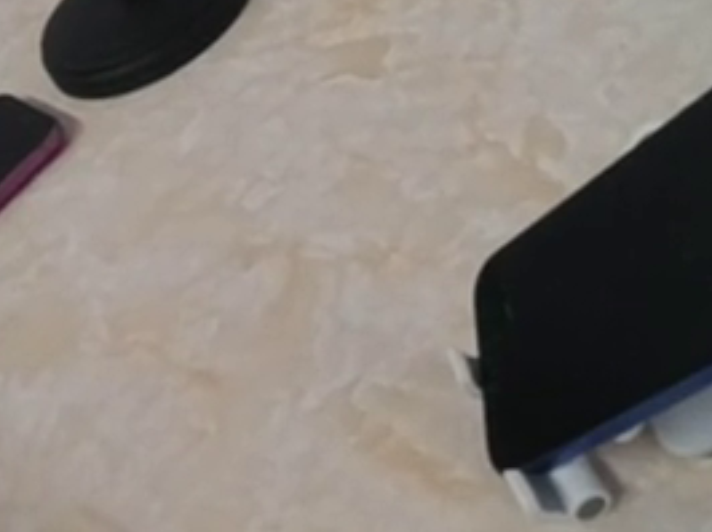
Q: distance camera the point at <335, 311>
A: 46.9 centimeters
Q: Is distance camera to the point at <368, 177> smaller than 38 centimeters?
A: No
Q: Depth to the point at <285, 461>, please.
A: 43.0 centimeters
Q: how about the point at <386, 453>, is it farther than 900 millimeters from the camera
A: No
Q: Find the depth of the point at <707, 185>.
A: 33.6 centimeters
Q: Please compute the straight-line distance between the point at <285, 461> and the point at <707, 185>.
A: 16.6 centimeters
